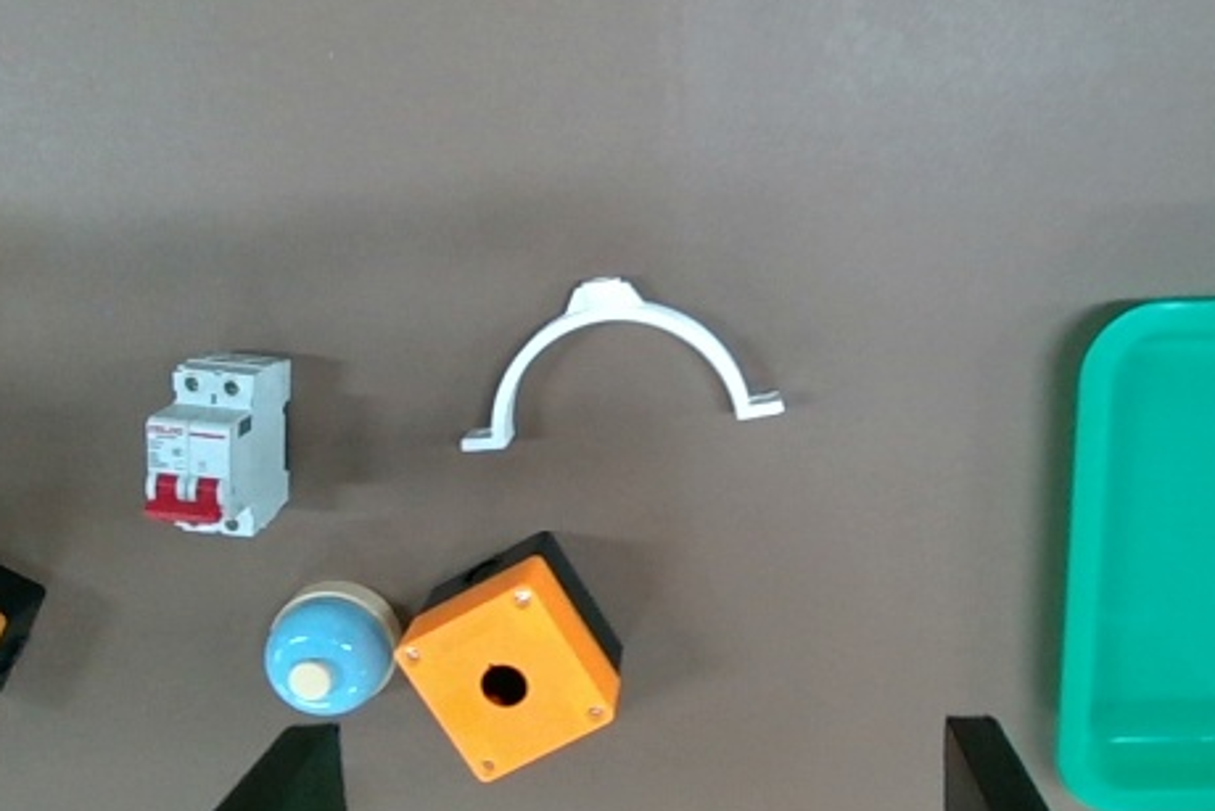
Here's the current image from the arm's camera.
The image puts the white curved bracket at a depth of 47 cm.
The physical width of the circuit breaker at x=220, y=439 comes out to 6 cm.
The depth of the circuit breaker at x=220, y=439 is 43 cm.
